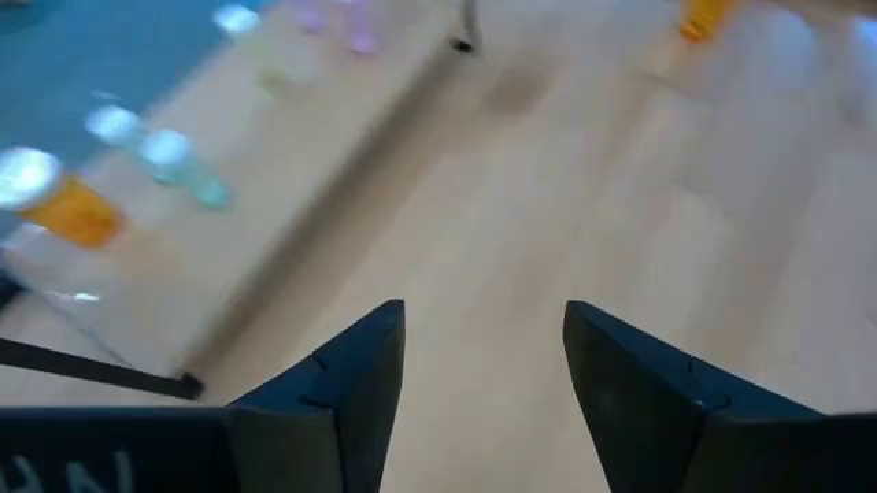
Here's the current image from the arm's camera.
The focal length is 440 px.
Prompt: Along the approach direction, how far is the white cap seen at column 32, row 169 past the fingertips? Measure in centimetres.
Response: About 19.2 centimeters along the axis.

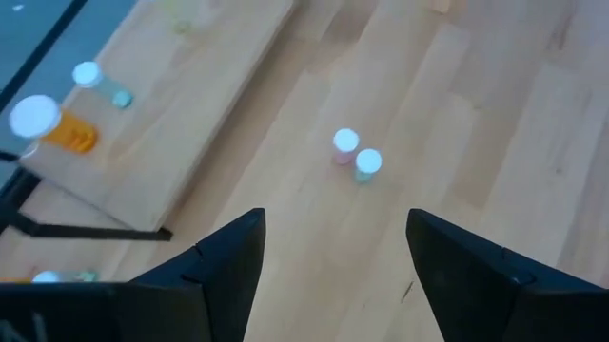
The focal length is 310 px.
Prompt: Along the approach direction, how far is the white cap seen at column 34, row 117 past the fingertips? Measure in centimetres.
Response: About 20.9 centimeters along the axis.

